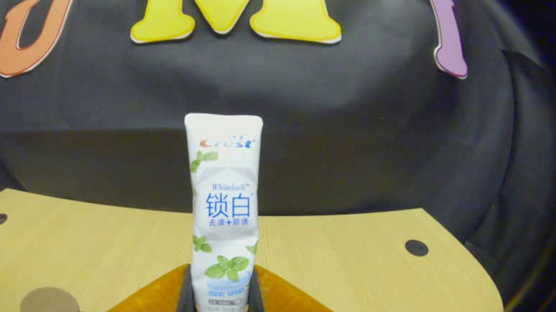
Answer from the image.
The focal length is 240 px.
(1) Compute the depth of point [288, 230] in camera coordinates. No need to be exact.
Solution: 15 inches.
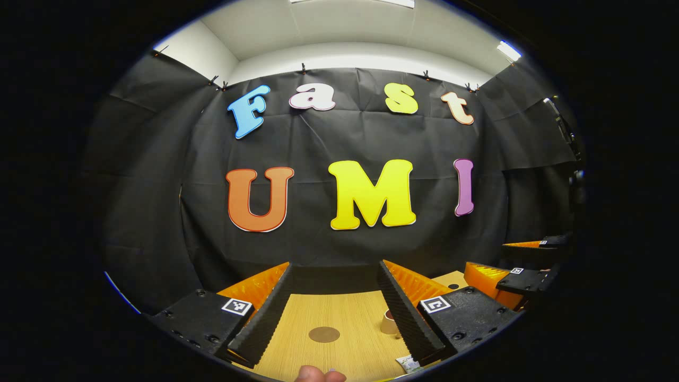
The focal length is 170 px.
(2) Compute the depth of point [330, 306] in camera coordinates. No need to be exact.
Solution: 20 inches.
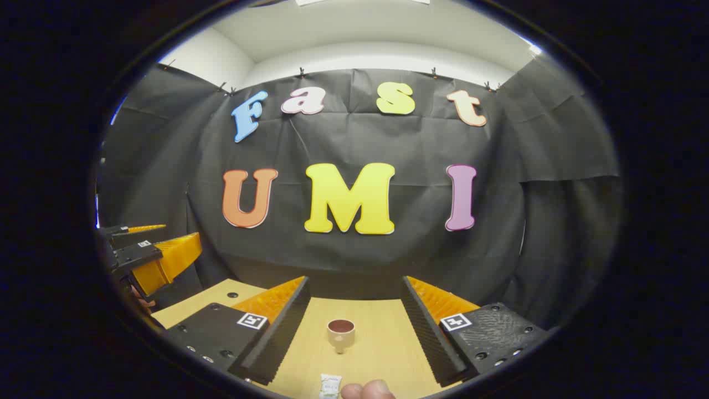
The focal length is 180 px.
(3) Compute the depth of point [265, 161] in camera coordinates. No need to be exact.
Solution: 31 inches.
